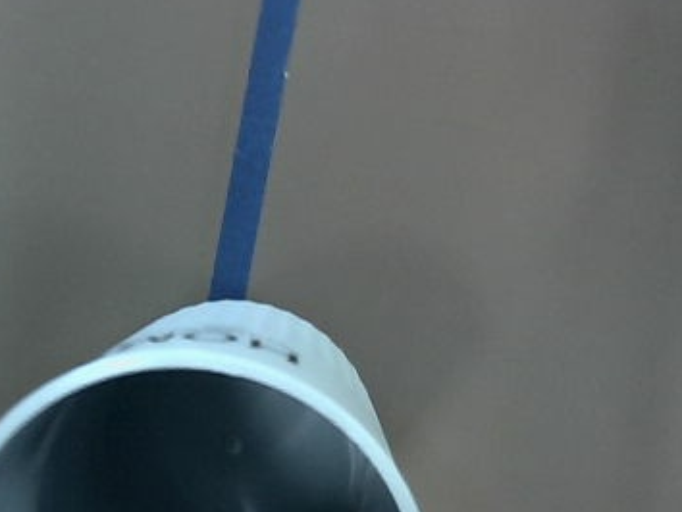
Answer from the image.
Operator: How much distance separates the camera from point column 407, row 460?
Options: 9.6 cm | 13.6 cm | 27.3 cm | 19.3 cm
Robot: 27.3 cm
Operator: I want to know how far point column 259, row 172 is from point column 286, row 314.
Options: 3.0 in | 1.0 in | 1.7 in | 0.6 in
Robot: 1.7 in
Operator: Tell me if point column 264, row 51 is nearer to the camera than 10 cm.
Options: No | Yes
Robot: No
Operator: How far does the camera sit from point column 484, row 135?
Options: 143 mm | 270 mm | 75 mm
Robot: 270 mm
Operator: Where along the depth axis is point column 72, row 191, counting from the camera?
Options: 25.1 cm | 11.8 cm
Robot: 25.1 cm
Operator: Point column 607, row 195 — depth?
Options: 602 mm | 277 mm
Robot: 277 mm
